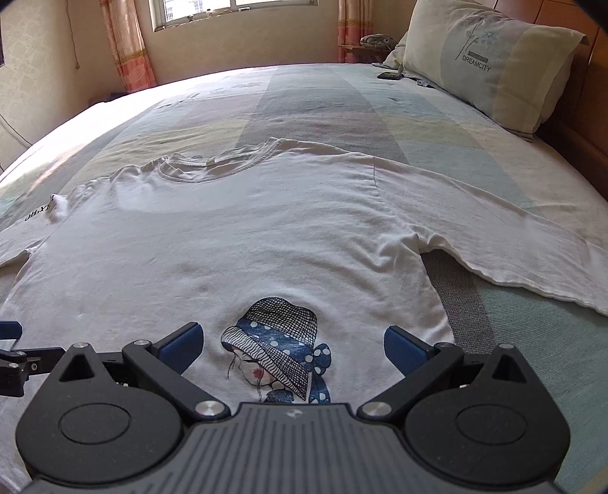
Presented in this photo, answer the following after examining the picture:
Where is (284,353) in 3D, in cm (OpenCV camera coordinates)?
(-0.6, 5.7, 16.9)

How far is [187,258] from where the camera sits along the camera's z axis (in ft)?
0.77

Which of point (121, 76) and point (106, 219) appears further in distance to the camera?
point (121, 76)

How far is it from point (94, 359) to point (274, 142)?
0.36m

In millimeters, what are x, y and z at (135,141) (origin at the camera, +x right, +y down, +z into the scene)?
(-328, -249, 483)

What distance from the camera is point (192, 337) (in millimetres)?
119

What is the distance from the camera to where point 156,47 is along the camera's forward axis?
5.687 ft

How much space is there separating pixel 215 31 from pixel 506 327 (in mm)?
2628

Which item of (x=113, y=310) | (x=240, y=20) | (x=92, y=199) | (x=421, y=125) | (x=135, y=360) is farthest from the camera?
(x=240, y=20)

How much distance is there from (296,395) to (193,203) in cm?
22.9

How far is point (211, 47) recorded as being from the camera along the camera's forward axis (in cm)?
181.2

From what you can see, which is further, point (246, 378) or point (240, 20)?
point (240, 20)

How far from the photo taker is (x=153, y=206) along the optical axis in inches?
11.78

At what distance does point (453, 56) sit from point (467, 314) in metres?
0.76

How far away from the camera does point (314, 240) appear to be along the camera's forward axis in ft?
0.78

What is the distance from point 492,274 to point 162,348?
241 mm

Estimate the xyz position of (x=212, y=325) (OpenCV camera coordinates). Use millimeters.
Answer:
(-56, 44, 186)

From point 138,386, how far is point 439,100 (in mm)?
813

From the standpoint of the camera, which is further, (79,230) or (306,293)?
(79,230)

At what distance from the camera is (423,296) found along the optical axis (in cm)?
18.6

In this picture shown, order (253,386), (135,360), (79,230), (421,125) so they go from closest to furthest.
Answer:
(135,360) < (253,386) < (79,230) < (421,125)

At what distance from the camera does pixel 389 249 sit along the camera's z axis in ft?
0.71

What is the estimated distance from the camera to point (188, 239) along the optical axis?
0.829 ft
